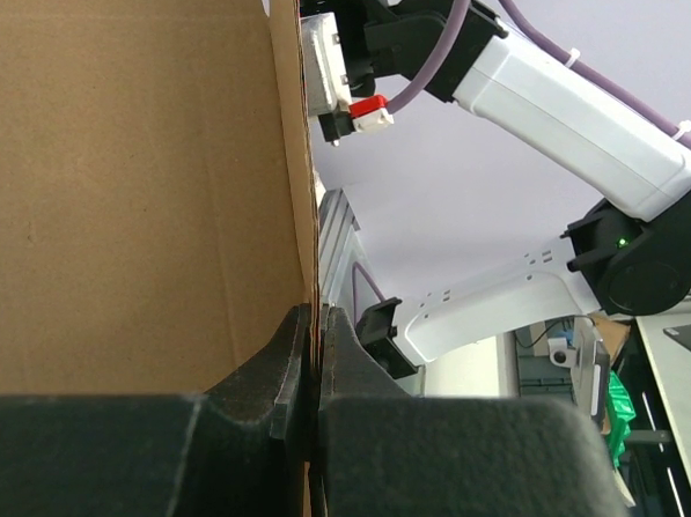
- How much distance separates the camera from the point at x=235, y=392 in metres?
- 0.077 m
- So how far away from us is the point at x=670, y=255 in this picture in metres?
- 0.339 m
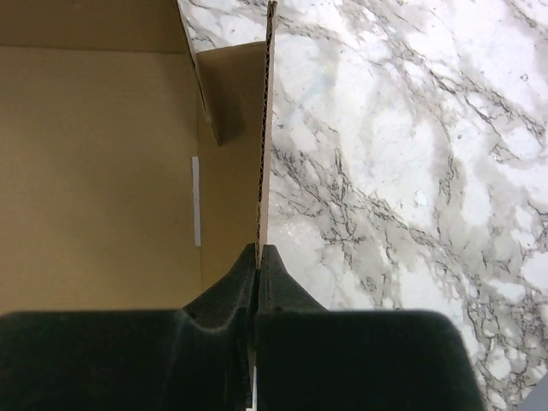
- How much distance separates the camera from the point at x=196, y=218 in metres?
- 0.242 m
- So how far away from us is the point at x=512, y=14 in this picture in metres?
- 0.295 m
